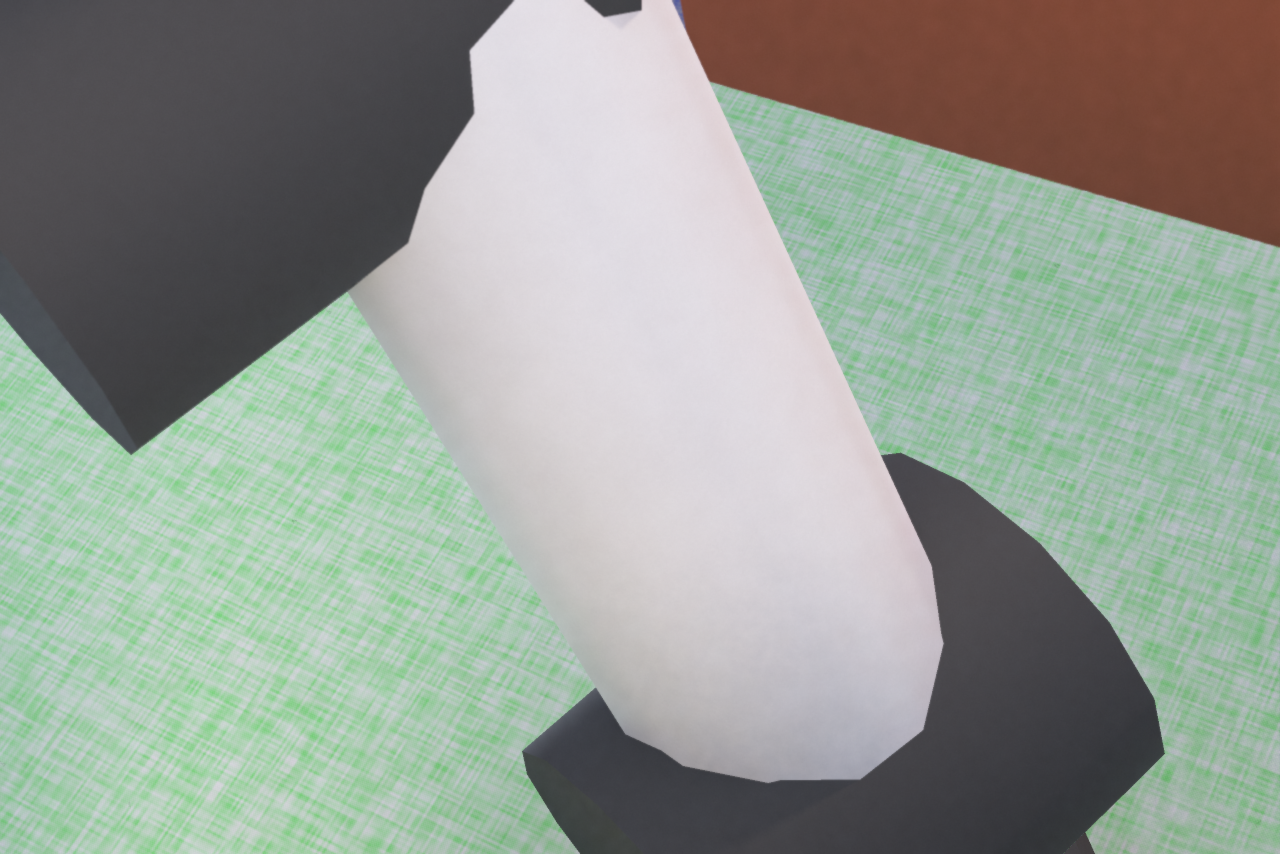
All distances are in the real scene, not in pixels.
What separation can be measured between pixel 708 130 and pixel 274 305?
76 millimetres

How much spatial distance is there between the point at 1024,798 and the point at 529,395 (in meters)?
0.14

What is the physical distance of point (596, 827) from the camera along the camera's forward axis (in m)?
0.39

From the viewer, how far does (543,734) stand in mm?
402

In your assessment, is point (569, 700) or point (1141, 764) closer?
point (1141, 764)

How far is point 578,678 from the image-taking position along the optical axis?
0.57m

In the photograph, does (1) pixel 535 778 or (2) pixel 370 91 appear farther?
(1) pixel 535 778

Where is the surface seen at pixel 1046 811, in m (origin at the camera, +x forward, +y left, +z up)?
(0.381, -0.079, -0.075)

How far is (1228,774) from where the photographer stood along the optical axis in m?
0.53

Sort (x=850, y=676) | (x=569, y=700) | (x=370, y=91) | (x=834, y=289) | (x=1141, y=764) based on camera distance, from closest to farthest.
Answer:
(x=370, y=91)
(x=850, y=676)
(x=1141, y=764)
(x=569, y=700)
(x=834, y=289)

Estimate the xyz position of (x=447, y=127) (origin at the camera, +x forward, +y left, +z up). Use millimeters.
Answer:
(280, 27, 43)

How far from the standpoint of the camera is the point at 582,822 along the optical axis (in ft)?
1.31

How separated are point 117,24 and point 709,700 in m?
0.16

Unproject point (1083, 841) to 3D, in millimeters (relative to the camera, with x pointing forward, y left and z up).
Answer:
(488, -110, -103)

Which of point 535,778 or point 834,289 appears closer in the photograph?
point 535,778

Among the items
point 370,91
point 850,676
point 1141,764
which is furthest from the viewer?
point 1141,764

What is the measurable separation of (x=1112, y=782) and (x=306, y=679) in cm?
27.3

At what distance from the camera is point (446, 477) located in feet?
2.03

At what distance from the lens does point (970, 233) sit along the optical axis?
0.64 metres

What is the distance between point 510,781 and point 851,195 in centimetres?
23.0

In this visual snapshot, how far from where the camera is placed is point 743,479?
0.33 meters

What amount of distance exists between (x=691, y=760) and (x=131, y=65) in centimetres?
17.5

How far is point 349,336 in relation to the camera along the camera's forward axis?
65.5 cm
